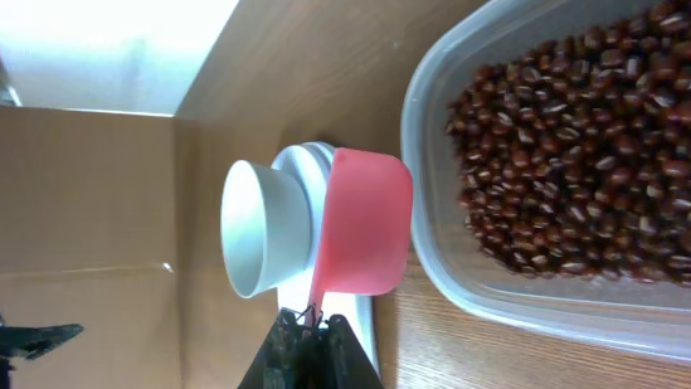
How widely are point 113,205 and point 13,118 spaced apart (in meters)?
0.31

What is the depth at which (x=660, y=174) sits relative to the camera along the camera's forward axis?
13.6cm

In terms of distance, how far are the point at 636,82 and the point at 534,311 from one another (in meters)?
0.08

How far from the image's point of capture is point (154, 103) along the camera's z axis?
1012mm

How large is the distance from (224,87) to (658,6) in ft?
2.16

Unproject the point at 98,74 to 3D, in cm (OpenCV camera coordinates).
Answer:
(-53.0, -25.7, 83.4)

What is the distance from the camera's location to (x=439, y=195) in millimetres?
188

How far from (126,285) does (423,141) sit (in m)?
1.04

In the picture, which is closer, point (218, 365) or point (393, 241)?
point (393, 241)

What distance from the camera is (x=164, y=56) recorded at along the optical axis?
0.79 m

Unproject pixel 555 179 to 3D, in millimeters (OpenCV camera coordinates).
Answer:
(80, -6, 160)

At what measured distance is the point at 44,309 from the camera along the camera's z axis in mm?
913

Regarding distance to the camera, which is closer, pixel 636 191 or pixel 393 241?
pixel 393 241

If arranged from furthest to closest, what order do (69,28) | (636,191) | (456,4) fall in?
(69,28)
(456,4)
(636,191)

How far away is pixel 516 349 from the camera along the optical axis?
229mm

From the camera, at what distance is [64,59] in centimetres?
76.0

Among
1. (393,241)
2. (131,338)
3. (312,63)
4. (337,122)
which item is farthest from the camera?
(131,338)

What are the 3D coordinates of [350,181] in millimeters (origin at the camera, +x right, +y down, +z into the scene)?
(1, -4, 113)

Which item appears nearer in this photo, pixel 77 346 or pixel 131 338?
pixel 77 346

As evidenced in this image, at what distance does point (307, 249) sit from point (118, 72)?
2.402ft

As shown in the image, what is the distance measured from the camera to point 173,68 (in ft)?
2.76

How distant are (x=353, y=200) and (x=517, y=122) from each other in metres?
0.09

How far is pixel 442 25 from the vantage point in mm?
271
